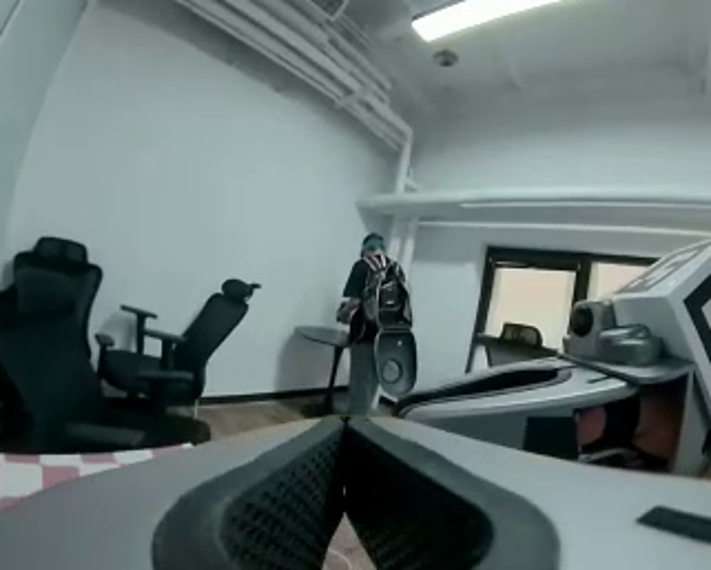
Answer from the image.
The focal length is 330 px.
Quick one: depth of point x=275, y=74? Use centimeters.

around 249cm

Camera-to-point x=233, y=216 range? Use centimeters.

around 245cm

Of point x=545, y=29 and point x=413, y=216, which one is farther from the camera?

point x=413, y=216

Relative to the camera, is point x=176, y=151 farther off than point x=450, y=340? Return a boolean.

false

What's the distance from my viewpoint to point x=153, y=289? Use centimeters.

around 210cm

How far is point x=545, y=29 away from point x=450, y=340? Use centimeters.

around 289cm

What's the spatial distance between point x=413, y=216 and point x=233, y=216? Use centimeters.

around 184cm

